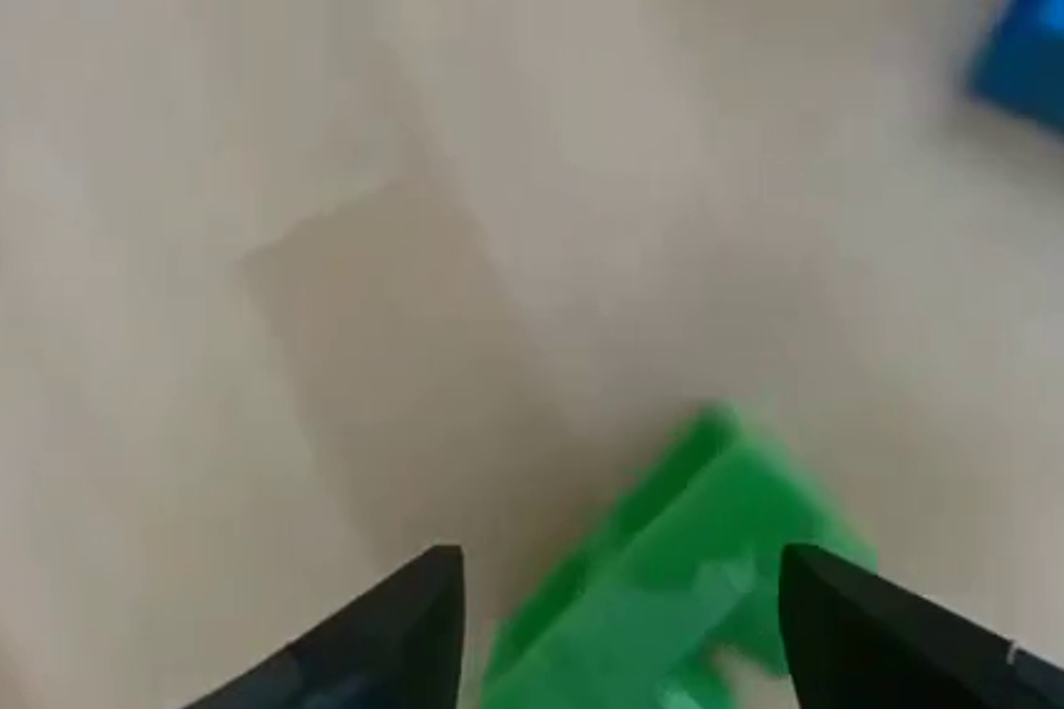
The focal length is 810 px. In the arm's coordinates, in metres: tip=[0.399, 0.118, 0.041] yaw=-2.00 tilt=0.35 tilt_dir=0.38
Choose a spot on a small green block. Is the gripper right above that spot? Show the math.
Small green block: pixel (668, 630)
Where the gripper would land: (647, 561)
Offset right in the picture ≈ 0.003 m
Offset up in the picture ≈ -0.011 m
Picture right, in the arm's axes = (cos(yaw), sin(yaw)) = (cos(-2.00), sin(-2.00)) = (-0.416, -0.909)
Picture up, in the arm's axes = (-sin(yaw), cos(yaw)) = (0.909, -0.416)
Move = offset right × picture right + offset up × picture up = 0.003 × (-0.416, -0.909) + (-0.011) × (0.909, -0.416) = (-0.011, 0.002) m
Target = tip + move = (0.399, 0.118) + (-0.011, 0.002) = (0.388, 0.120) m
Distance to move = √((-0.011)² + 0.002²) = 0.011 m
Lined up (within 0.02 m)? 0.011 < 0.02, so yes
